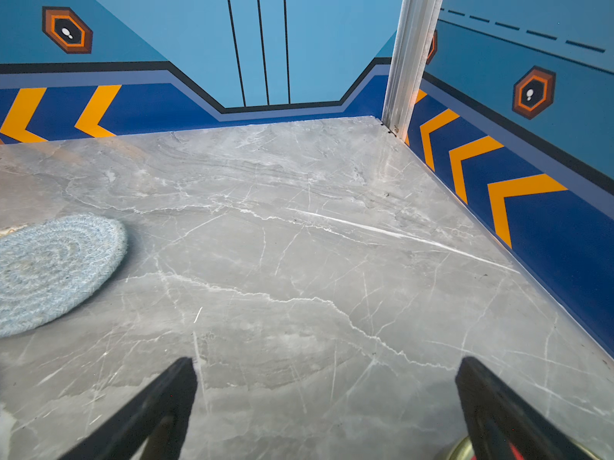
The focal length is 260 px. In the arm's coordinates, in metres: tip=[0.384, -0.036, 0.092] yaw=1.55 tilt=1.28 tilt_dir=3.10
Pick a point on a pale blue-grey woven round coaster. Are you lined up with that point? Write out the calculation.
Pale blue-grey woven round coaster: at (40, 270)
Going straight down, the gripper lands at: (320, 425)
Offset right in the image: about -0.212 m
Offset up in the image: about 0.086 m
Image right, in the arm's axes = (cos(yaw), sin(yaw)) = (cos(1.55), sin(1.55)) = (0.021, 1.000)
Image up, in the arm's axes = (-sin(yaw), cos(yaw)) = (-1.000, 0.021)
Move = offset right * image right + offset up * image up = -0.212 * (0.021, 1.000) + 0.086 * (-1.000, 0.021) = (-0.090, -0.210) m
New position = tip + move = (0.384, -0.036) + (-0.090, -0.210) = (0.294, -0.246) m
Length of the move = sqrt((-0.090)^2 + (-0.210)^2) = 0.228 m
Lined up (within 0.02 m)? 0.228 >= 0.02, so no
